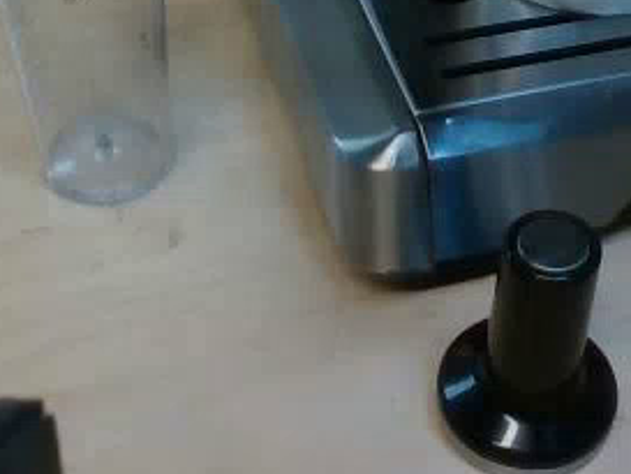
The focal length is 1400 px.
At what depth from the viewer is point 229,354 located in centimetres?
40.1

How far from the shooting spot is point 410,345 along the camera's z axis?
0.403m

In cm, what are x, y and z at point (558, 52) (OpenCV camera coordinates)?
(7.1, -5.4, 40.4)

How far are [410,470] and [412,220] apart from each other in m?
0.068

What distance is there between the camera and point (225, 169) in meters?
0.450

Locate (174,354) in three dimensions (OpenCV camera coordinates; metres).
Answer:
(-0.039, 0.033, 0.401)

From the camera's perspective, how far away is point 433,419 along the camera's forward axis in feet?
1.265

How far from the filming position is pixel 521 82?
15.52 inches

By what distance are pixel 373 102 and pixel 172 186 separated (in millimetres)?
84

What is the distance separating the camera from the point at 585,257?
1.094ft

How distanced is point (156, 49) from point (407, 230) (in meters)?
0.091

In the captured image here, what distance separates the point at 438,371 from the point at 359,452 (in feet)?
0.114

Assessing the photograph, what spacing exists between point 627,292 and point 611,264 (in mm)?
11

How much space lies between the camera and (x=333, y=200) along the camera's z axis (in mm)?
402

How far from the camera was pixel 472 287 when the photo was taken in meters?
0.417

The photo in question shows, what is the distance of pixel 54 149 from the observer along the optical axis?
426mm

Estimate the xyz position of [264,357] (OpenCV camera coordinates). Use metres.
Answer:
(-0.014, 0.034, 0.400)

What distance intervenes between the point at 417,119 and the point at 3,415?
279 millimetres
